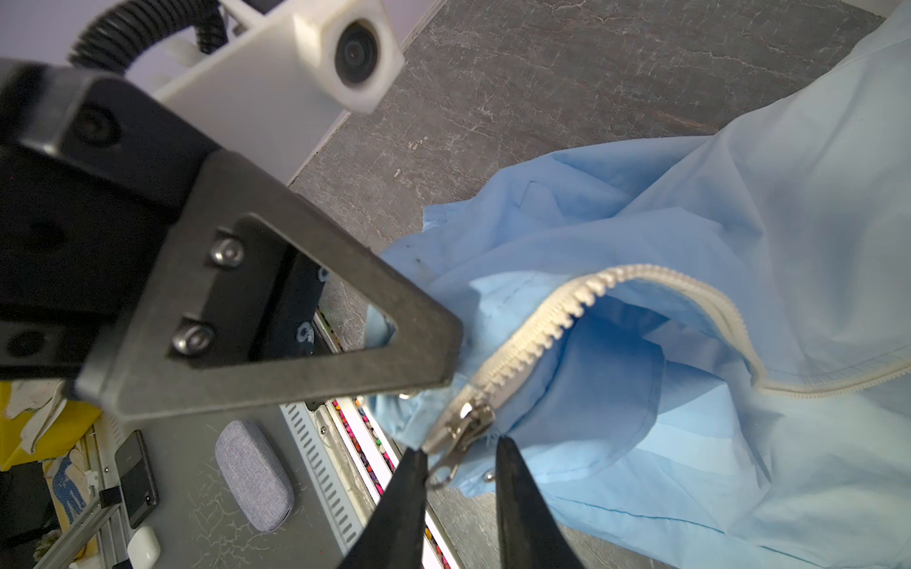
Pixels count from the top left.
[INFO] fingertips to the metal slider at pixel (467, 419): 20 millimetres
